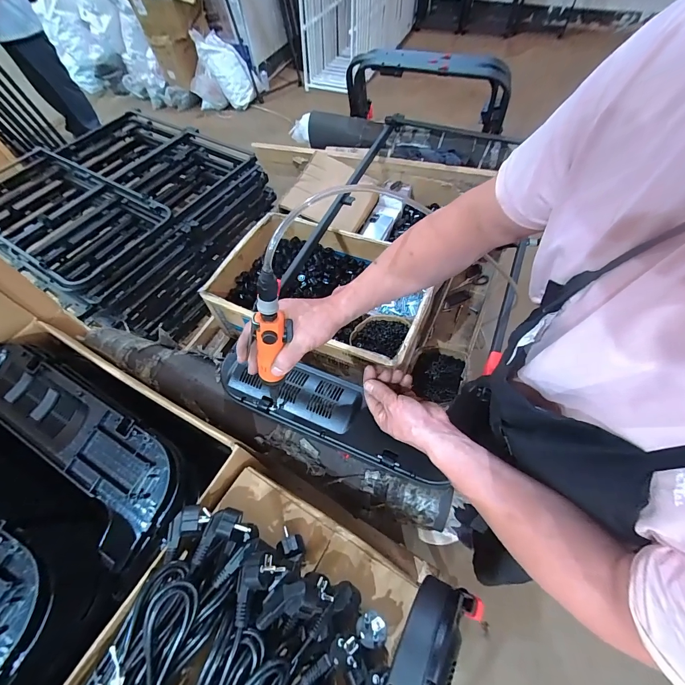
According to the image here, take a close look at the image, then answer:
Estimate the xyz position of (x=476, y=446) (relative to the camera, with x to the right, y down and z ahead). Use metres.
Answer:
(0.183, 0.142, 0.464)

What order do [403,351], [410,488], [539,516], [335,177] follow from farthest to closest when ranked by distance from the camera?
1. [335,177]
2. [403,351]
3. [410,488]
4. [539,516]

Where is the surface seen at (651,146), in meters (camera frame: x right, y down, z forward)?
(0.218, -0.138, 0.240)

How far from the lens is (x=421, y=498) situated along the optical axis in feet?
1.844

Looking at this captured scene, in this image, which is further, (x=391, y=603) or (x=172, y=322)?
(x=172, y=322)

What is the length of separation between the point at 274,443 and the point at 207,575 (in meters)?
0.227

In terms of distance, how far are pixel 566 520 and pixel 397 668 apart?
9.22 inches

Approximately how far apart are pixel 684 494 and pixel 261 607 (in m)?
0.413

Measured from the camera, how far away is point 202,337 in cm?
102.6

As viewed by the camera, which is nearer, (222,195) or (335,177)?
(335,177)

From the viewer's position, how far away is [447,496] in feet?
1.834

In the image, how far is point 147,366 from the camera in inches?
28.46

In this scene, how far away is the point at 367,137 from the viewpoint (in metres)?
1.210

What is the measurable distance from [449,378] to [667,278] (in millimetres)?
624

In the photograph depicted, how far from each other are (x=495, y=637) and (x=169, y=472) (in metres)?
1.328

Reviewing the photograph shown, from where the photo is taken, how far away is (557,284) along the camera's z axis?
0.352 meters

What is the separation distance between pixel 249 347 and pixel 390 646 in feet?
1.382

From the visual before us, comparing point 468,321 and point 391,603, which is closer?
point 391,603

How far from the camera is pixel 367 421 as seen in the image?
0.588 meters

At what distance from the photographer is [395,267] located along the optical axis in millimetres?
478

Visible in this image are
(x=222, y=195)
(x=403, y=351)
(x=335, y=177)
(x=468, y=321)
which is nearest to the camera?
(x=403, y=351)

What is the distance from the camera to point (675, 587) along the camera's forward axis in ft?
0.825

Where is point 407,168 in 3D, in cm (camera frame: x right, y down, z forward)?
(20.8, -55.4, 108.1)
